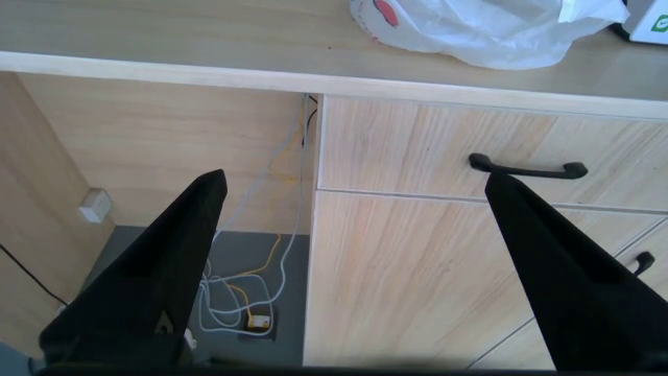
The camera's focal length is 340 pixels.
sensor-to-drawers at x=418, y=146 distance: 0.380 m
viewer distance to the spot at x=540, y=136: 0.355 m
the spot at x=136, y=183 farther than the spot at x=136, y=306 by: 1.043 m
